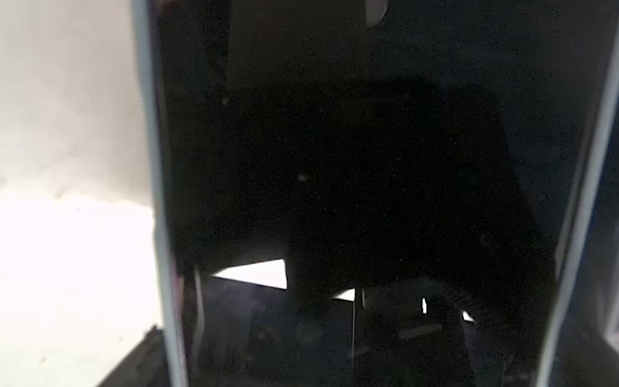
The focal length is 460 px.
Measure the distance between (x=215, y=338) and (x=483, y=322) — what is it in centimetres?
4.7

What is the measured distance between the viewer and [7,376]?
12.9 cm

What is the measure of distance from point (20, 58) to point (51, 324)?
0.206 ft

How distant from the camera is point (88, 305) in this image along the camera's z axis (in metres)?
0.124

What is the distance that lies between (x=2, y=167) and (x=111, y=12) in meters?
0.038

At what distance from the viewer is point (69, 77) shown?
94 millimetres

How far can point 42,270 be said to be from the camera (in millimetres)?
116

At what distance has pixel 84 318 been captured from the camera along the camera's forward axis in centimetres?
12.6

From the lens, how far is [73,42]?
3.57 inches

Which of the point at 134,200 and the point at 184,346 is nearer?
the point at 184,346

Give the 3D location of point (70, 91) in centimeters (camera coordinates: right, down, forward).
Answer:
(-4.8, -2.0, 9.6)

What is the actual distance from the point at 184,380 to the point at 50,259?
1.96 inches

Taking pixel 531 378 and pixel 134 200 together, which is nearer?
pixel 531 378

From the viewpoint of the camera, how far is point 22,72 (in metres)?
0.092

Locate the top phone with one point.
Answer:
[388,66]

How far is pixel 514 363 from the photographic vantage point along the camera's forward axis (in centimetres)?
8.6

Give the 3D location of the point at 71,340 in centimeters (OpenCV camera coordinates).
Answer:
(-5.8, 3.2, 12.8)
